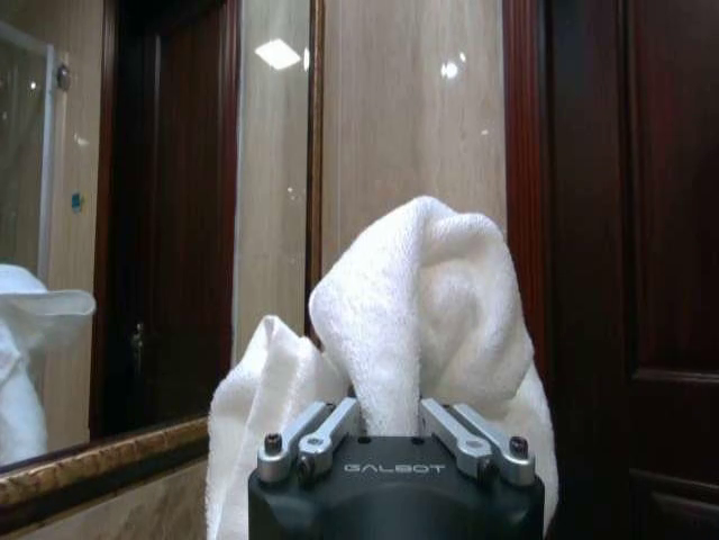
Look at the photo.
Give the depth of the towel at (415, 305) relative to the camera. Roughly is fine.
8 in, roughly.
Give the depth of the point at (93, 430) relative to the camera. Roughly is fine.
50 in, roughly.
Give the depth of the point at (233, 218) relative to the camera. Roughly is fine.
42 in, roughly.
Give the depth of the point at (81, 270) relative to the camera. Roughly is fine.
58 in, roughly.
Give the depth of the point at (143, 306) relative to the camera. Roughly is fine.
55 in, roughly.
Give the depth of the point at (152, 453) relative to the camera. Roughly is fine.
18 in, roughly.
